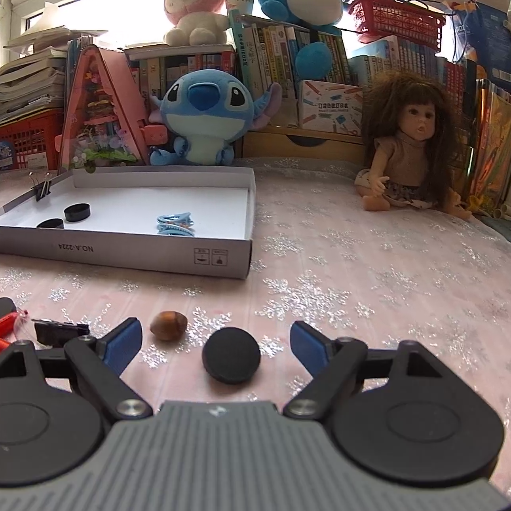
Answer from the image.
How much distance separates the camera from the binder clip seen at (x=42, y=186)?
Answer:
36.5 centimetres
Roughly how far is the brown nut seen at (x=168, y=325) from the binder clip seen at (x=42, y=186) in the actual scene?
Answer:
32.3 centimetres
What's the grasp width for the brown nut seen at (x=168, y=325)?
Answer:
2.2 centimetres
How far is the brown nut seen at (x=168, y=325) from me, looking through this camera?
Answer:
17.9 centimetres
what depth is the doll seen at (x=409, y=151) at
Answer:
38.2 centimetres
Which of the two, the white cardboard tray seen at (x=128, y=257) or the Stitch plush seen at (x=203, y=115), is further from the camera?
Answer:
the Stitch plush
